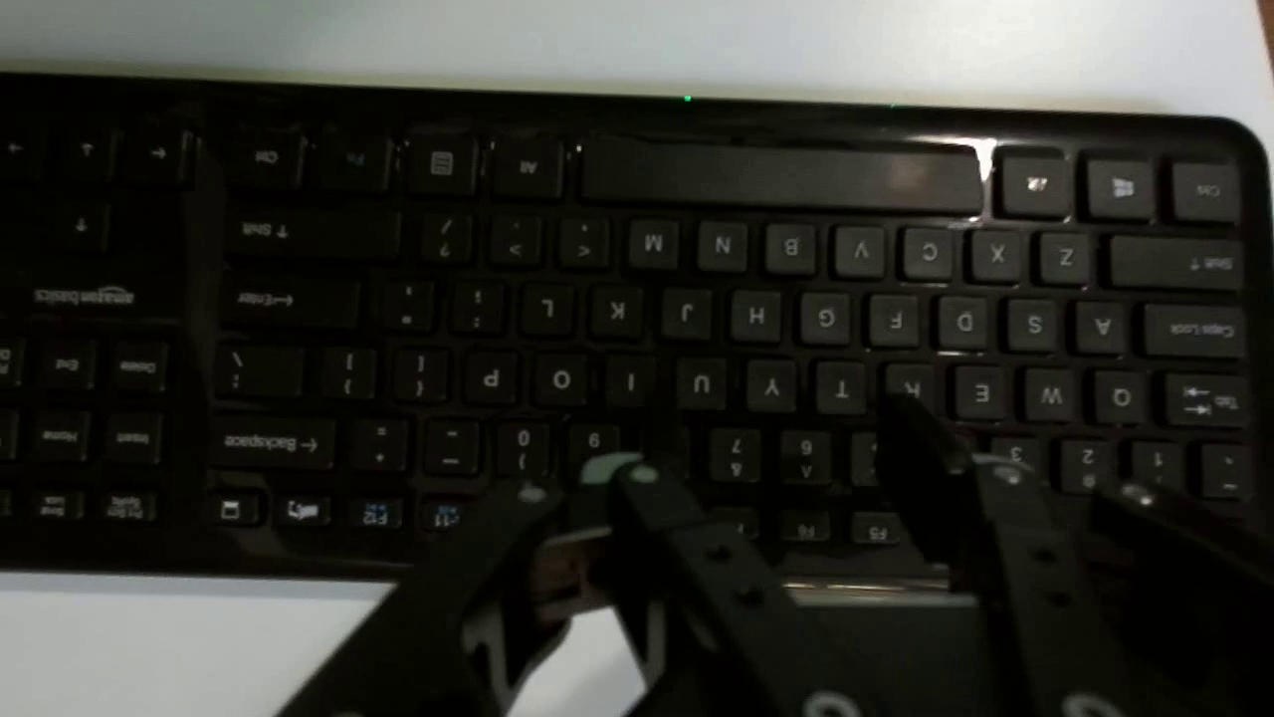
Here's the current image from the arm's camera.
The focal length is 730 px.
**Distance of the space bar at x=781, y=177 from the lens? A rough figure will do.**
Somewhere near 20 cm.

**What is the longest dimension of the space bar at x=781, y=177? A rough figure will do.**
close to 11 cm

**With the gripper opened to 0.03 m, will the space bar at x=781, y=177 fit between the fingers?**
Yes.

